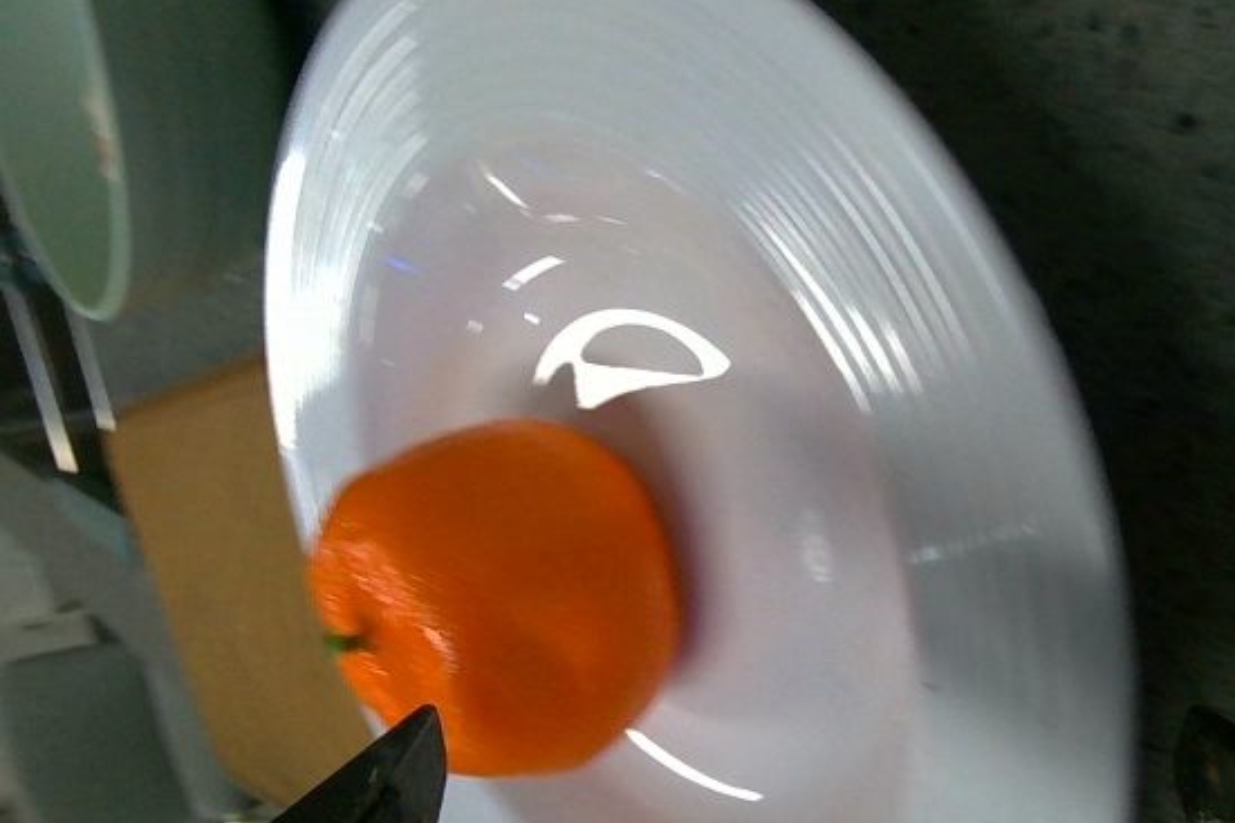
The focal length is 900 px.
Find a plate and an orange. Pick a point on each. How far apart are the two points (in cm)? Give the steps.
Plate: at (644, 214), depth ≈ 14.9 cm
Orange: at (496, 572), depth ≈ 15.4 cm
Gap across the image ≈ 6.6 cm
Depth gap = 15.4 - 14.9 = 0.5 cm
Total distance = √(gap across the image² + depth gap²) = √(6.6² + 0.5²) = 6.6 cm
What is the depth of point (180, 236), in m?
0.227
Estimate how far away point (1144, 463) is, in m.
0.119
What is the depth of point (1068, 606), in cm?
9.5
